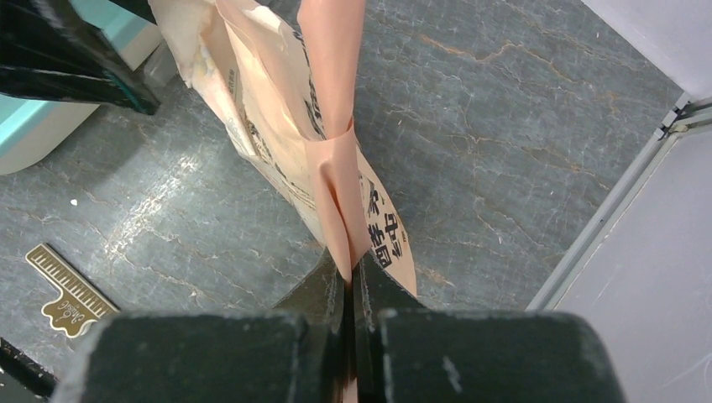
Distance, pixel (123, 266) to pixel (532, 69)? Give it in meters. 0.514
distance from pixel (692, 28) to pixel (275, 230)? Give it in meters. 0.508
If I'm looking through this camera, how far away is pixel (275, 230)? Give it in meters. 0.397
